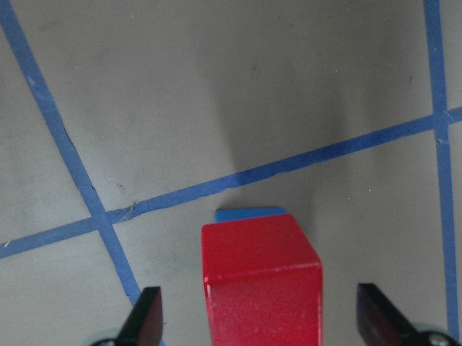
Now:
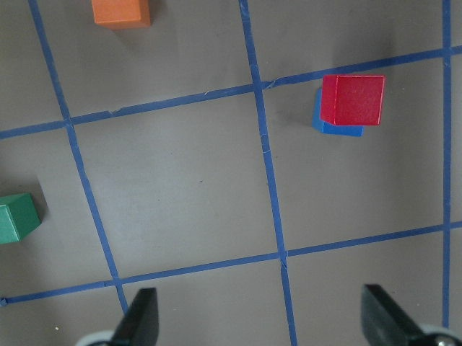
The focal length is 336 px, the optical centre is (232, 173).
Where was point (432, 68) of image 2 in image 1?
[417, 150]
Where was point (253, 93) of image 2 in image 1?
[96, 232]
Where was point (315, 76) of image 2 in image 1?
[206, 189]
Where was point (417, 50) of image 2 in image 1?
[388, 123]
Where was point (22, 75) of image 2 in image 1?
out of view
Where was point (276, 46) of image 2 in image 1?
[120, 148]
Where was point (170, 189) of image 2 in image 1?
out of view
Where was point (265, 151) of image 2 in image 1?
hidden
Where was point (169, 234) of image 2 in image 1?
out of view
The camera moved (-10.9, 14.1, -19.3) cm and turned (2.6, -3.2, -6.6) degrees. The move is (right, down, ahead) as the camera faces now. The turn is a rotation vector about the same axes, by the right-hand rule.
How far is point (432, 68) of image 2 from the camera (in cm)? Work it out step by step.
In image 1: (417, 150)
Lens distortion: small
Corrected for the turn = (417, 150) rotated by (-2.6, 3.2, 6.6) degrees = (443, 188)
Disparity in y = 188 − 68 = 120 px
Pixels from centre = 188 − 173 = 15 px
Depth = (focal length × move down − pixels from centre × move ahead) ÷ disparity = (336 × 14.1 − 15 × (-19.3)) ÷ 120 = (4737.6 − (-289.5)) ÷ 120 = 5027.1 ÷ 120 = 41.9 cm
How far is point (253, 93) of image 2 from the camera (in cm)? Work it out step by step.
In image 1: (96, 232)
Lens distortion: small
Corrected for the turn = (96, 232) rotated by (-2.6, 3.2, 6.6) degrees = (110, 232)
Disparity in x = 110 − 253 = -143 px
Pixels from centre = 110 − 232 = -122 px
Depth = (focal length × move right − pixels from centre × move ahead) ÷ disparity = (336 × (-10.9) − (-122) × (-19.3)) ÷ (-143) = (-3662.4 − 2354.6) ÷ (-143) = -6017 ÷ (-143) = 42.1 cm
